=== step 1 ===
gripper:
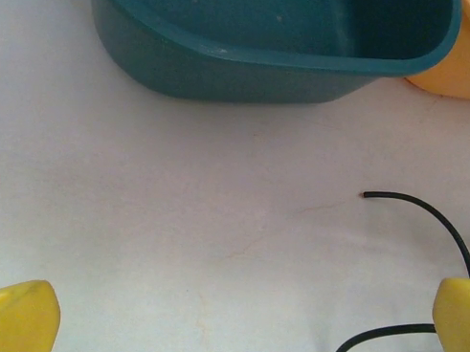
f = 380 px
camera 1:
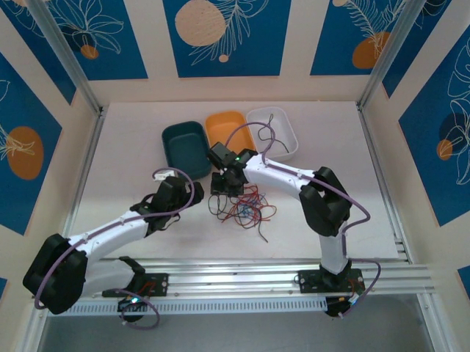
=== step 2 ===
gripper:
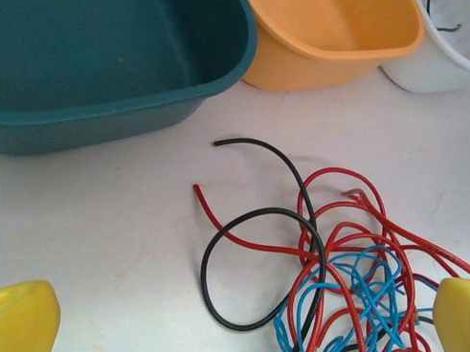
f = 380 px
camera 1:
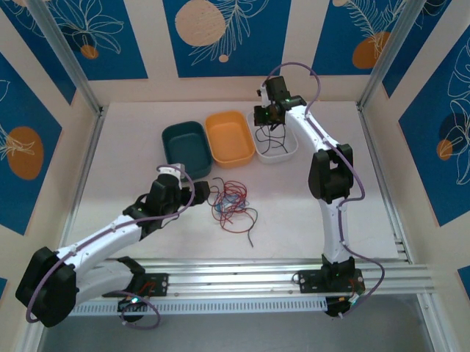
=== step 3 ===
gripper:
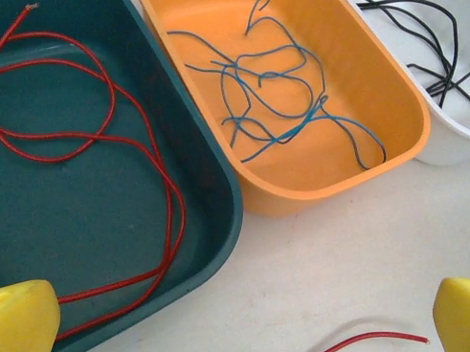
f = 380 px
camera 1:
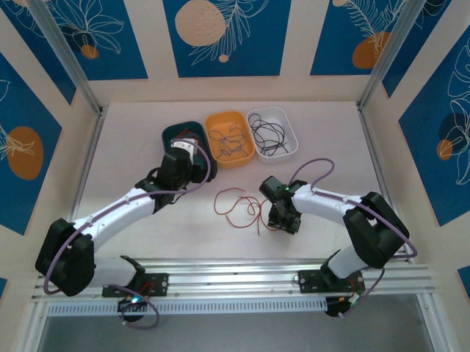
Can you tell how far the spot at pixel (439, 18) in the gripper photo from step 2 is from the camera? Estimated at 16.4 inches.
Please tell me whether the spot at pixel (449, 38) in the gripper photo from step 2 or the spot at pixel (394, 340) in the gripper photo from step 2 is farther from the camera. The spot at pixel (449, 38) in the gripper photo from step 2 is farther.
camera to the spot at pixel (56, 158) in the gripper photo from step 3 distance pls About 10.3 inches from the camera.
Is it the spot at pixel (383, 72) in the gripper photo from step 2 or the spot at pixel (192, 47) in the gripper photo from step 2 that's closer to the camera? The spot at pixel (192, 47) in the gripper photo from step 2, I think.
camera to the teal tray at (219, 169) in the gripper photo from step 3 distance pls I'd estimate 8.6 inches.
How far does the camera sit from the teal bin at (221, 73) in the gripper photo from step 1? Its depth is about 5.2 inches.
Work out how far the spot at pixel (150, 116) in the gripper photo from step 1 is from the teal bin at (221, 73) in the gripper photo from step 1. Somewhere around 1.9 inches.
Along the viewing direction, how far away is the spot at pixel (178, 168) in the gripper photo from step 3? Somewhere near 10.6 inches.
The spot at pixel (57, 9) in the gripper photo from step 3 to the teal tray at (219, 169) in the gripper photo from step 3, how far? roughly 7.3 inches
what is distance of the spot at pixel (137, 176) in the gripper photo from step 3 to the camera The depth is 10.6 inches.
